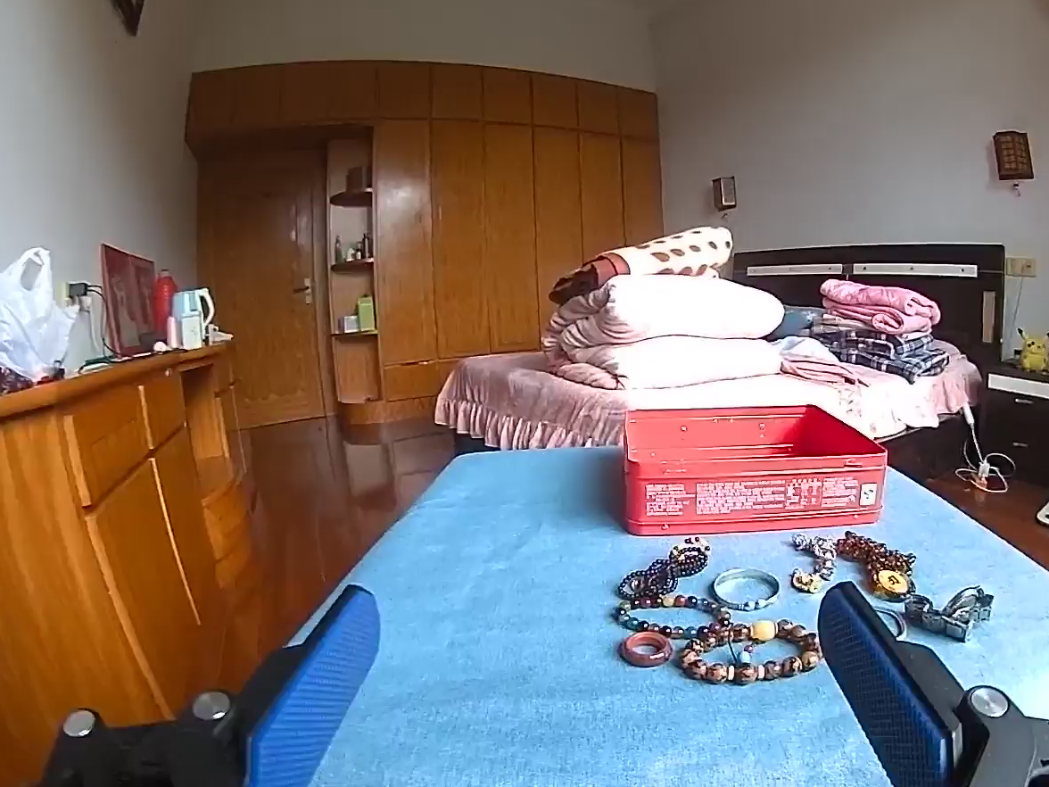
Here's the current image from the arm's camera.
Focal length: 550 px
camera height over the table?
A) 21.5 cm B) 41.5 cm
A)
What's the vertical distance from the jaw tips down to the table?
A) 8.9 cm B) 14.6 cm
B)
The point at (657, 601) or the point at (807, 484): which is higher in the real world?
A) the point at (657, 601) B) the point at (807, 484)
B)
